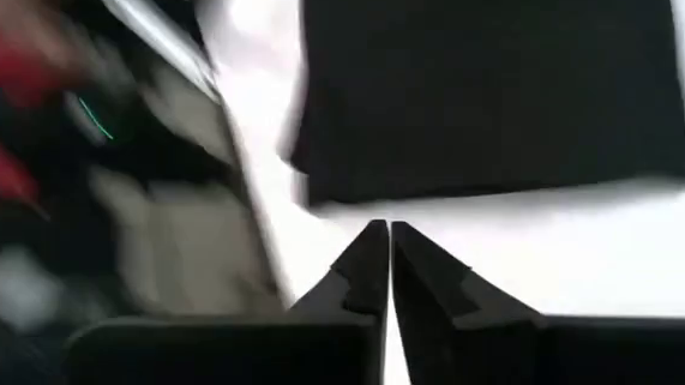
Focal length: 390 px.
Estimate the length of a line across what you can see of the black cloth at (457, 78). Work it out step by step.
Physical size ≈ 23.9 cm
Opposite edges: (308, 78), (678, 78)
Apparent size = 678 − 308 = 370 px
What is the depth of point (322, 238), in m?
0.285
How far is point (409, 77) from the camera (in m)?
0.265
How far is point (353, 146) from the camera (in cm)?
28.1
